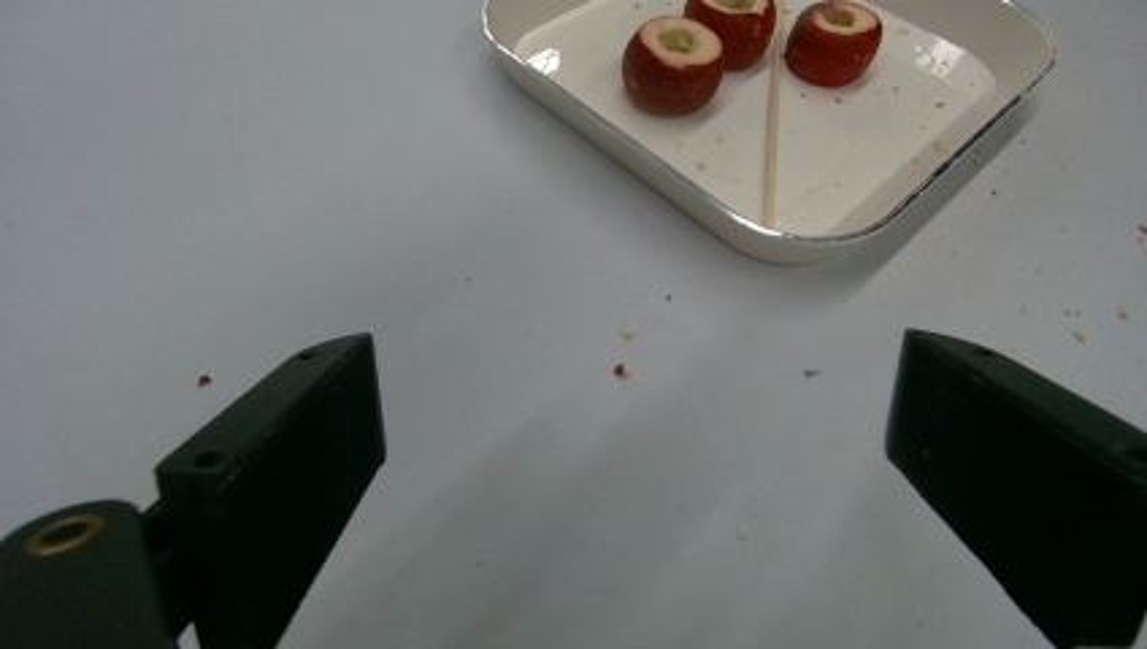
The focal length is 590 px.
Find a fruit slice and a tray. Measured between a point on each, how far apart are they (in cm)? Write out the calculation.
Fruit slice: at (674, 52), depth ~ 17.6 cm
Tray: at (875, 136), depth ~ 18.8 cm
Gap in the image plane ~ 7.0 cm
Depth gap = 18.8 - 17.6 = 1.2 cm
Distance = sqrt(gap in the image plane**2 + depth gap**2) = sqrt(7.0**2 + 1.2**2) = 7.1 cm
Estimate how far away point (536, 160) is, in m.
0.183
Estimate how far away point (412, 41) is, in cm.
21.4
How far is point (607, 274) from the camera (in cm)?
16.0
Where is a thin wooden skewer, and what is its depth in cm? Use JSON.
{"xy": [769, 193], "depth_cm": 17.4}
